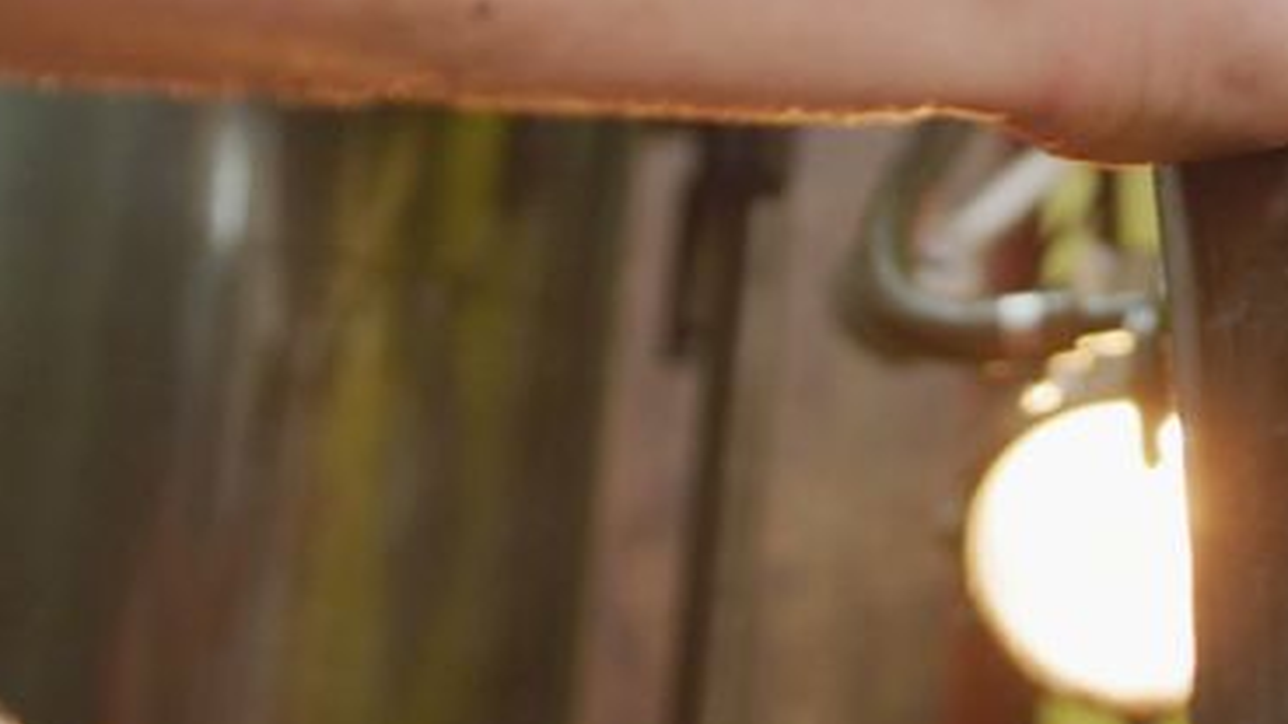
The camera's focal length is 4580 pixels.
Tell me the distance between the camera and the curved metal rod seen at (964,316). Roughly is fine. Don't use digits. one hundred thirty-nine centimetres
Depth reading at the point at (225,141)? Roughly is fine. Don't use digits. one hundred fifty-six centimetres
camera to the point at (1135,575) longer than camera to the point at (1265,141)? yes
